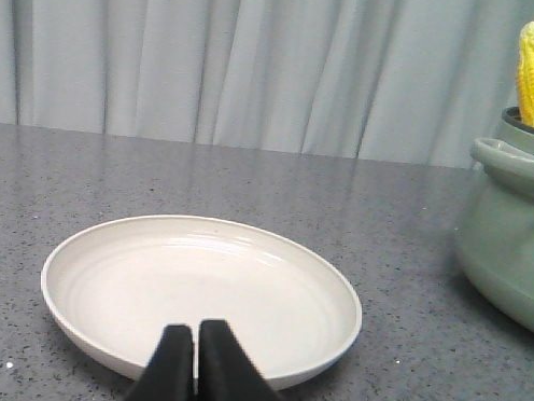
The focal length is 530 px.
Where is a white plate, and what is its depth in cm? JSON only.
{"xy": [109, 267], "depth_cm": 36.9}
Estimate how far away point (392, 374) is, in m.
0.316
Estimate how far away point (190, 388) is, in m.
0.090
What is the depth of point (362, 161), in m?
0.774
